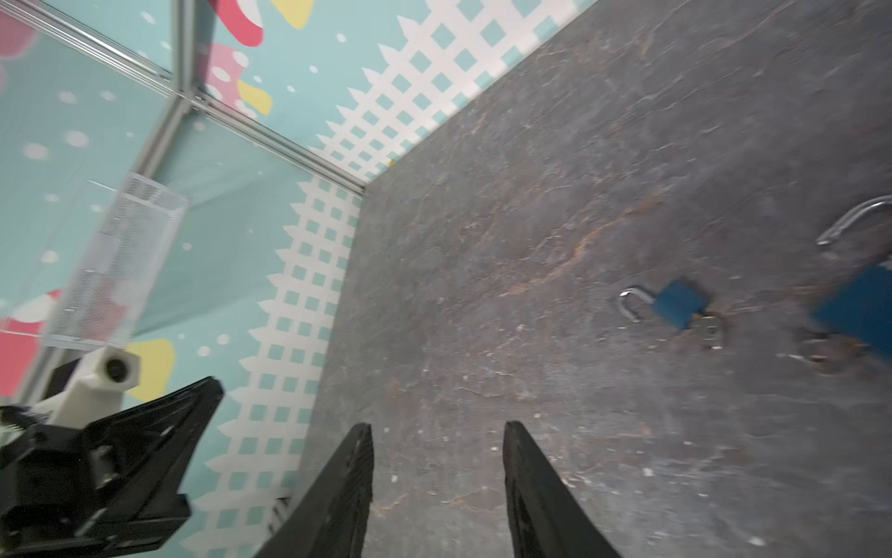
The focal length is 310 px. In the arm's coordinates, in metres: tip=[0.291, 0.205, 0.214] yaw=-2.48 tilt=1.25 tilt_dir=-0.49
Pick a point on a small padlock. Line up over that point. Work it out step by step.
Small padlock: pixel (676, 303)
Where the gripper would land: (675, 465)
Offset right in the image ≈ 0.039 m
Offset up in the image ≈ 0.090 m
Image right, in the arm's axes = (cos(yaw), sin(yaw)) = (cos(-2.48), sin(-2.48)) = (-0.789, -0.614)
Image up, in the arm's axes = (-sin(yaw), cos(yaw)) = (0.614, -0.789)
Move = offset right · image right + offset up · image up = 0.039 · (-0.789, -0.614) + 0.090 · (0.614, -0.789) = (0.024, -0.095) m
Target = tip + move = (0.291, 0.205) + (0.024, -0.095) = (0.315, 0.110) m
Distance to move = √(0.024² + (-0.095)²) = 0.098 m
Lined up before moving (within 0.02 m)? 0.098 ≥ 0.02, so no
